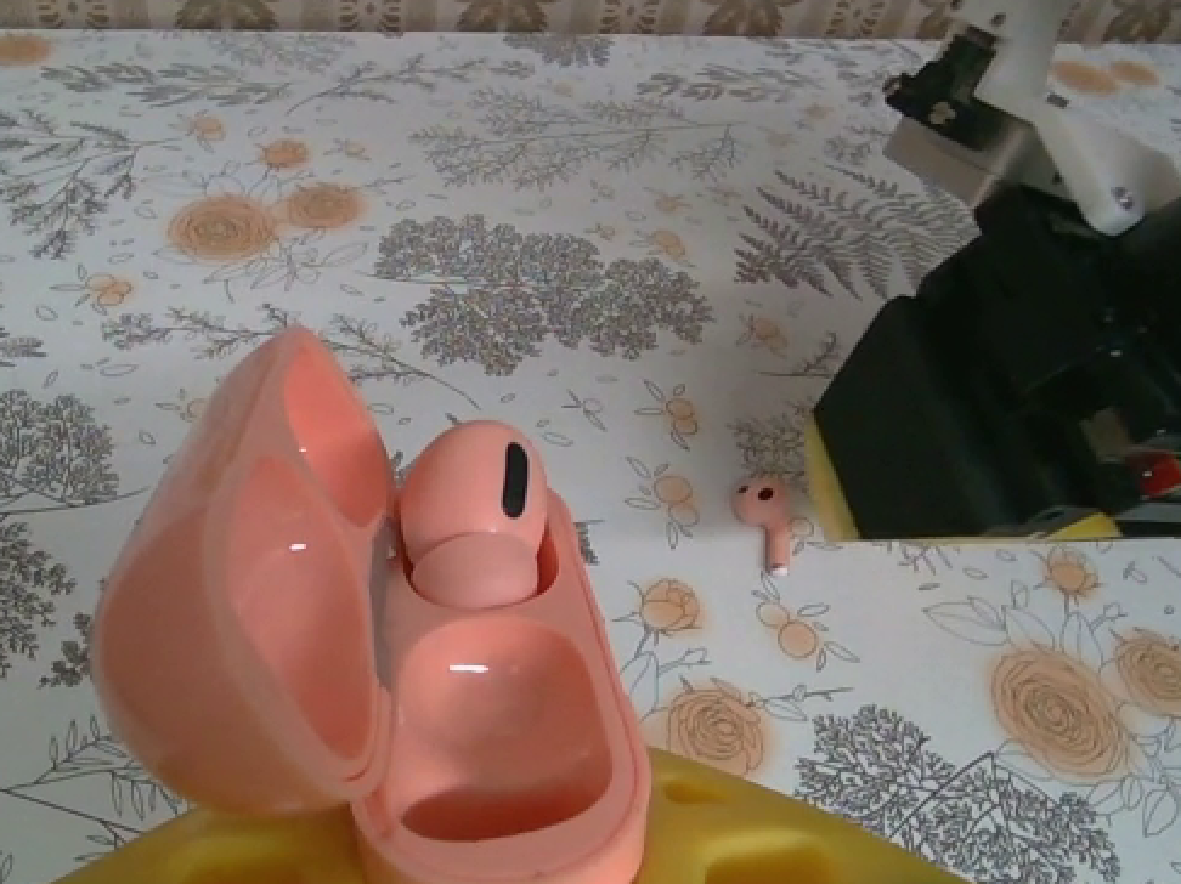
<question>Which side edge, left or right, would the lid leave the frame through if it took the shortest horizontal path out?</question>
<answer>left</answer>
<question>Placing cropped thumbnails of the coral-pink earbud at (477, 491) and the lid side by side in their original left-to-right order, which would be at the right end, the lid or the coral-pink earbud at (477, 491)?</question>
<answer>the coral-pink earbud</answer>
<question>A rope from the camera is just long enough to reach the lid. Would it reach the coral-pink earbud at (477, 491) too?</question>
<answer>no</answer>
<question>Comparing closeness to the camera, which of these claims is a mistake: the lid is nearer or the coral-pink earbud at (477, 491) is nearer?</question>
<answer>the coral-pink earbud is nearer</answer>
